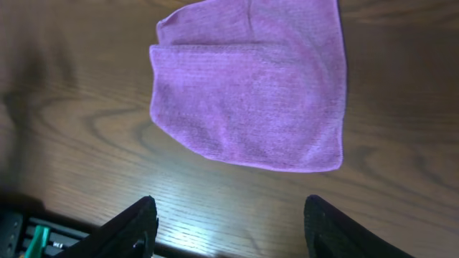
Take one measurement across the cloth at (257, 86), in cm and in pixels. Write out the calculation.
Actual size: about 29.2 cm
Endpoints: (153, 86), (345, 86)
Size in pixels = 345 - 153 = 192 px
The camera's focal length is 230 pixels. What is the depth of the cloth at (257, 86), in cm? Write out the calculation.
Distance from the camera = focal length * actual size / size in pixels = 230 * 29.2 / 192 = 35.0 cm
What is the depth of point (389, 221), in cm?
30.2
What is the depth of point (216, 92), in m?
0.36
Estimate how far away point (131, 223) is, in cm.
7.2
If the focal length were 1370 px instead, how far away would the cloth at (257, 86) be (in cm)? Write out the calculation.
Distance from the camera = focal length * actual size / size in pixels = 1370 * 29.2 / 192 = 208.4 cm
